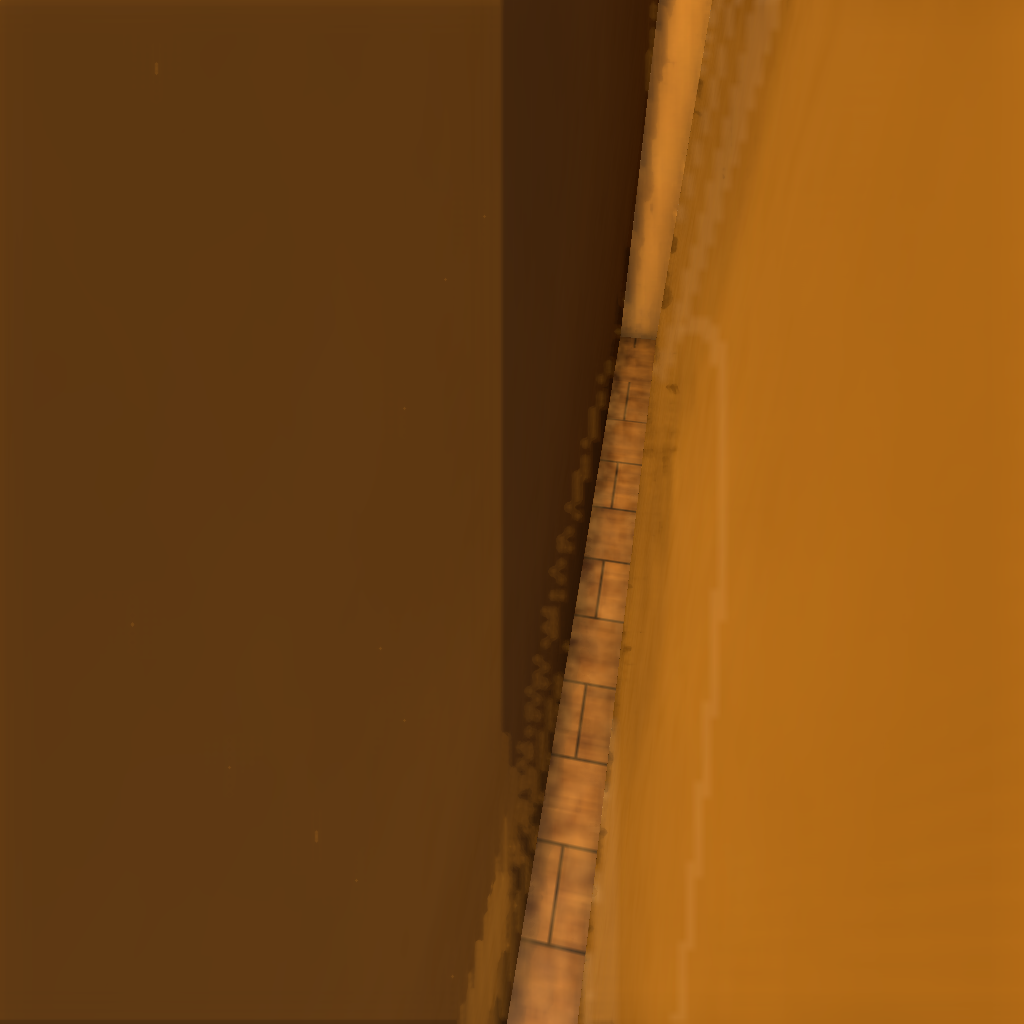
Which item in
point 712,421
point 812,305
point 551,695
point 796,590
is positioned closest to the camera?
point 796,590

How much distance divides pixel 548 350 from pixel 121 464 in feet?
1.043

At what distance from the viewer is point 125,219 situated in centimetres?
6.1

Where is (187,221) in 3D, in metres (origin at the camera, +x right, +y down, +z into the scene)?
(-0.032, -0.029, 0.069)

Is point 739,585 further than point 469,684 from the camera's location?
No

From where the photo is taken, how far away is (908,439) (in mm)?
112

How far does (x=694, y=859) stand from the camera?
0.246m

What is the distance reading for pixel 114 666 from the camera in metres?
0.068

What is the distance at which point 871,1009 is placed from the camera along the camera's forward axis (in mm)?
97

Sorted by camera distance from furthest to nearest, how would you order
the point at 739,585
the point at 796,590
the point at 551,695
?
1. the point at 551,695
2. the point at 739,585
3. the point at 796,590

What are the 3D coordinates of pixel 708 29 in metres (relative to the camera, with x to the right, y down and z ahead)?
(0.331, -0.812, 1.174)

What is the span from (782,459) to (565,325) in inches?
10.28

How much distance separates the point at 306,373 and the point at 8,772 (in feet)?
0.196

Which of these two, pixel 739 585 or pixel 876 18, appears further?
pixel 739 585

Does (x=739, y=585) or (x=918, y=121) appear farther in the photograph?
(x=739, y=585)

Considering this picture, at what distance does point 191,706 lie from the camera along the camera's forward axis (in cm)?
8.2

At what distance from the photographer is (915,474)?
10.7 centimetres

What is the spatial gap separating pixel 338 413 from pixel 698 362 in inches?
16.89

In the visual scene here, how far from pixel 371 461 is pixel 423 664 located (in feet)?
0.263

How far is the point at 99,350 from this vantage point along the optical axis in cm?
6.0

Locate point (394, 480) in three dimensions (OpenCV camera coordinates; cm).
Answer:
(-2.4, -0.7, 14.4)

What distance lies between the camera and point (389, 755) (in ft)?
0.557

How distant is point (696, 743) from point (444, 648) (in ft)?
0.402
